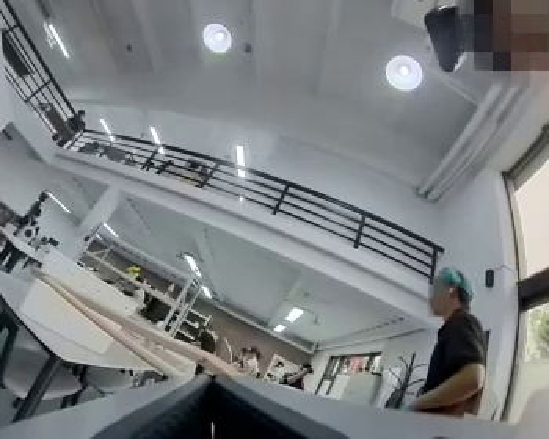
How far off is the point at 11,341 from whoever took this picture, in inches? 15.8 in.
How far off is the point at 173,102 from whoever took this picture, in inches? 203.0 in.
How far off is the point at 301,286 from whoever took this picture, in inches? 169.5 in.
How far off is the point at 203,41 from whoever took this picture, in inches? 172.1 in.
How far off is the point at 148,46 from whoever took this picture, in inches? 178.2 in.
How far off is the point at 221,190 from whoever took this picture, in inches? 150.4 in.
